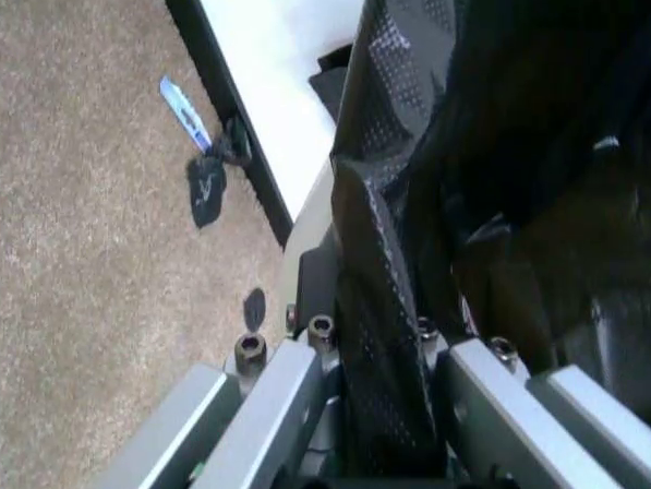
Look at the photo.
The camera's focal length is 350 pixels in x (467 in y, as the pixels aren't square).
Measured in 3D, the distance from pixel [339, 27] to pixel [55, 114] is 30.6 cm.
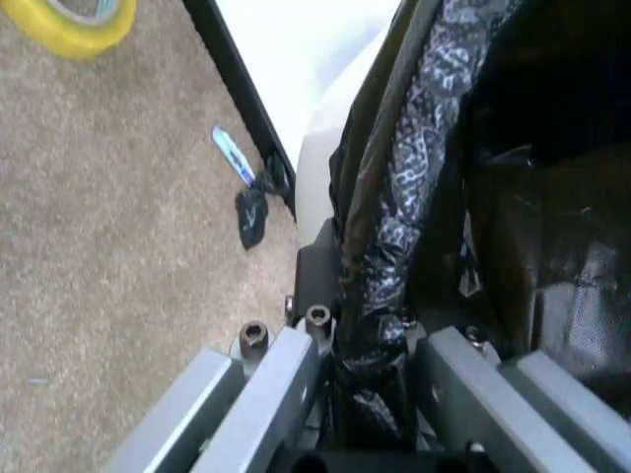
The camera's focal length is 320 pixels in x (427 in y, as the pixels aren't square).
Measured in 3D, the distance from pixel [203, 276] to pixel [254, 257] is 11.2 cm.
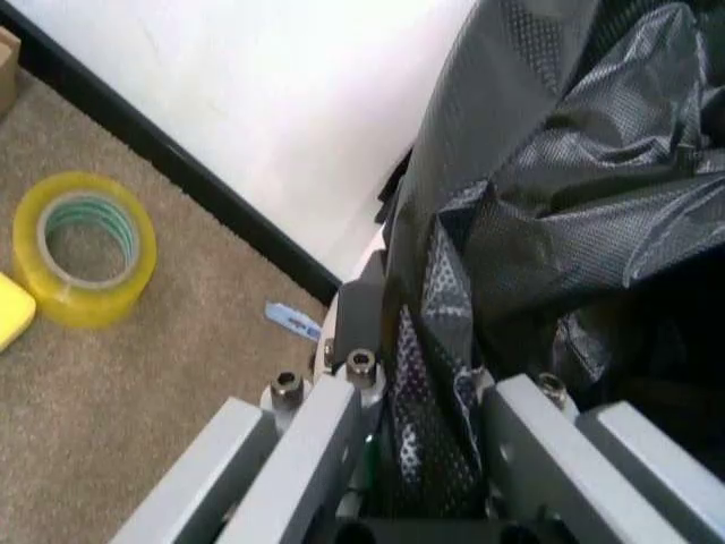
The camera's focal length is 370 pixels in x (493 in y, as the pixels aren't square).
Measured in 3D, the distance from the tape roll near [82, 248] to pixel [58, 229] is 2.5 cm.
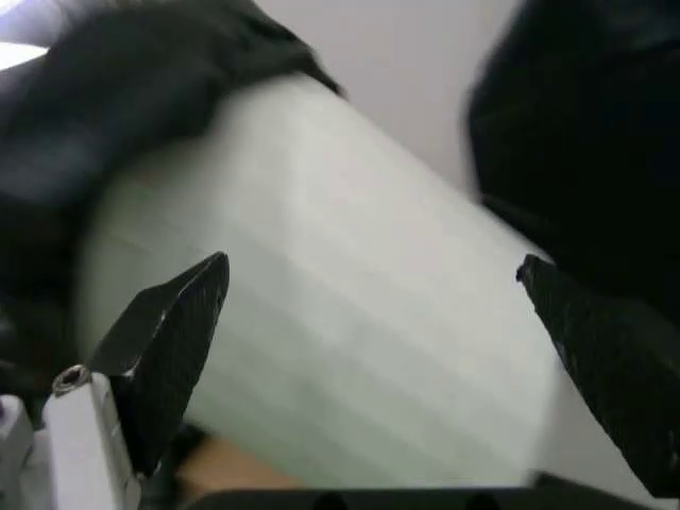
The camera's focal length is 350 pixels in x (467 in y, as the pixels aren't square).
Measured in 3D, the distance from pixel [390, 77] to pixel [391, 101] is 2.3 cm.
